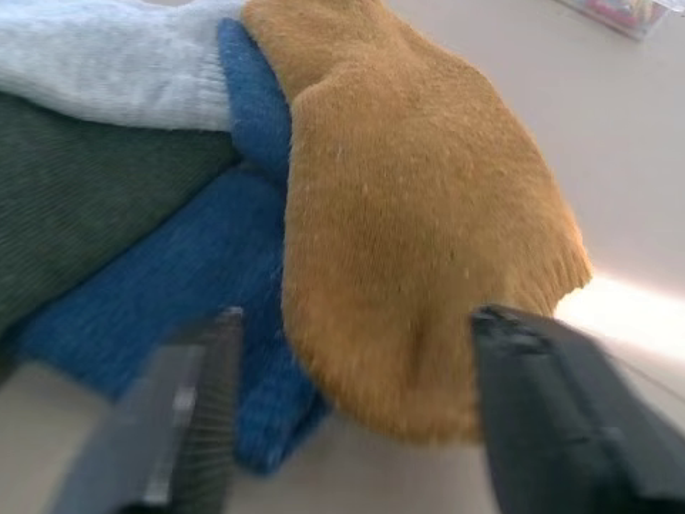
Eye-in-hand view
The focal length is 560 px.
Operator: I need the actual distance from the point at (66, 211) to the point at (242, 94), not the on-screen one.
Robot: 6.1 centimeters.
Operator: distance from the point at (242, 251) to the point at (237, 335)?
Robot: 4.5 centimeters.
Operator: does the point at (106, 134) exceed 35 centimeters in distance from the camera
Return a boolean.
Robot: False
Operator: Quick one: the point at (110, 93) nearer the lens than the point at (278, 370)? Return a boolean.
Robot: False
Operator: The point at (106, 134) from the point at (278, 370), distance?
Robot: 8.5 centimeters.
Operator: Looking at this photo, what's the depth of the point at (66, 211)?
Robot: 13.3 centimeters.
Operator: Is the point at (242, 94) less than 11 centimeters out from the lens? Return a boolean.
Robot: False
Operator: Give me the range from the camera to the point at (237, 335).
Robot: 10.2 centimeters.
